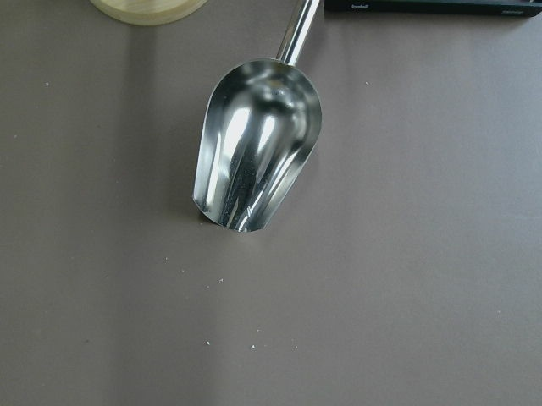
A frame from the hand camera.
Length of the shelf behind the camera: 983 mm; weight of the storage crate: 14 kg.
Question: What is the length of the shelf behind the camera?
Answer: 983 mm

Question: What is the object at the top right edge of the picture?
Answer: A long black object with small pale markings

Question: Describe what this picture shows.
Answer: A shiny metal scoop lies on a plain grey-brown surface with a few small crumbs, with parts of a pale wooden item and a black object at the top edge.

Question: What is the distance between the metal scoop at (255, 152) and the surface at (225, 117), measured point to point in inches? Tell me briefly.
Answer: The distance is about 1.5 inches.

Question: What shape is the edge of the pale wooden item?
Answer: Rounded

